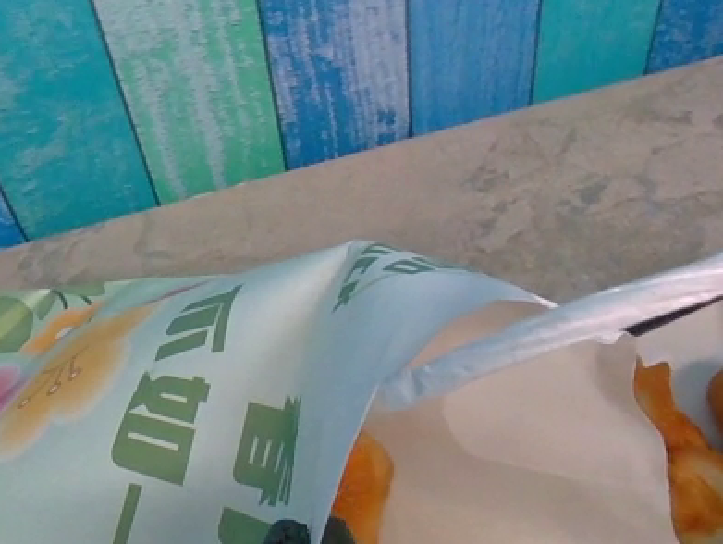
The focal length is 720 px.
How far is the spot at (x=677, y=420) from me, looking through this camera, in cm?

32.2

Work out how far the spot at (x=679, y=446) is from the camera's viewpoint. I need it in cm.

31.5

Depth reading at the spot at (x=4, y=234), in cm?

48.0

